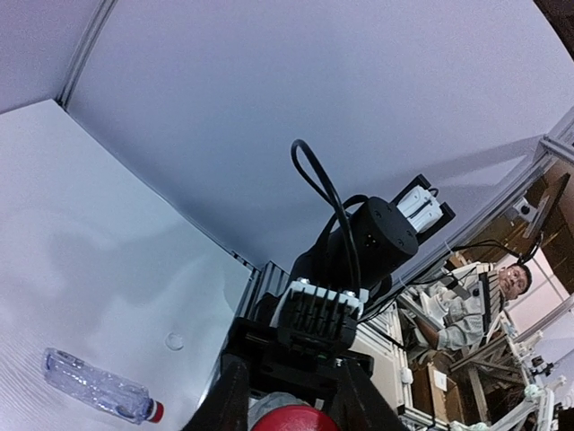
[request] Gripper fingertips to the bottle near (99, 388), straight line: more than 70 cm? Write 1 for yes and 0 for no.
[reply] 0
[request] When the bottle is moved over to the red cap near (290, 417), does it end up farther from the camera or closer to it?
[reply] Closer.
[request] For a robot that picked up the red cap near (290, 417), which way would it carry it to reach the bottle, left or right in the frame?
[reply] Left.
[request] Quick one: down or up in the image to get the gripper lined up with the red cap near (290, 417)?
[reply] Down.
